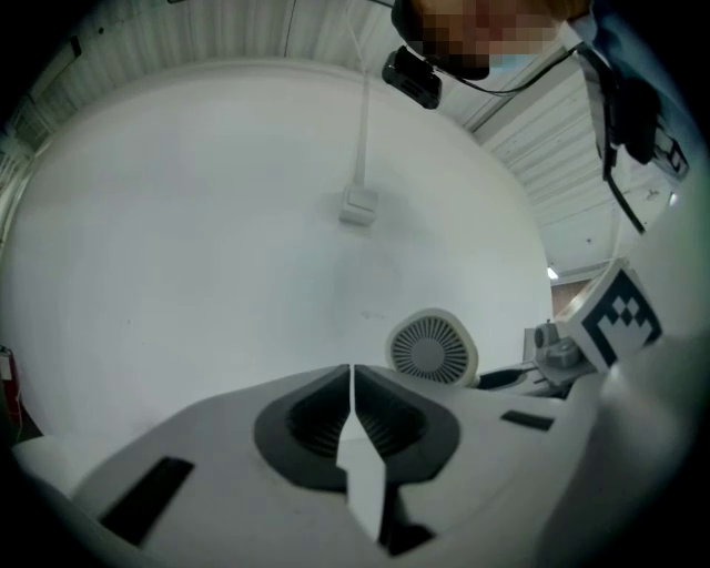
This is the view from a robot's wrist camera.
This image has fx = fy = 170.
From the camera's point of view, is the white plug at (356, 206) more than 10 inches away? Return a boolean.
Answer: true
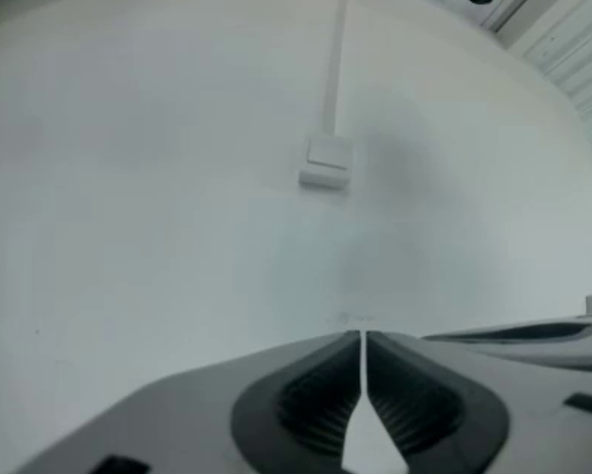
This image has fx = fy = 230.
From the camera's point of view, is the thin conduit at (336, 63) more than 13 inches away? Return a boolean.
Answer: true
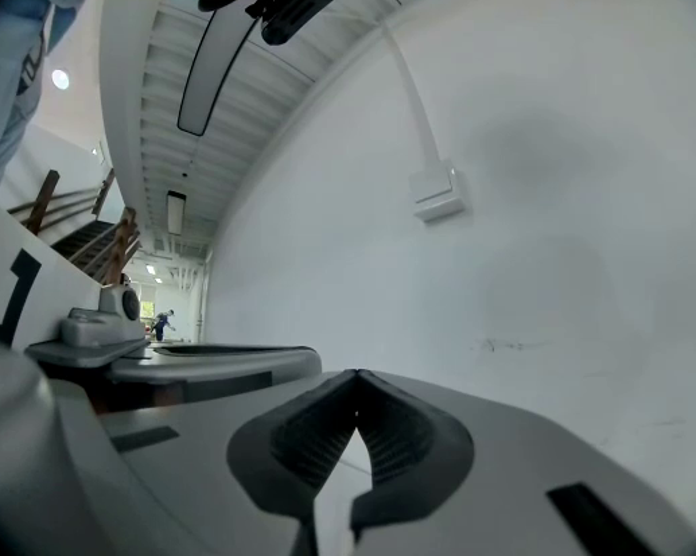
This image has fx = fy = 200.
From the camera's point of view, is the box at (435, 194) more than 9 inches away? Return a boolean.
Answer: true
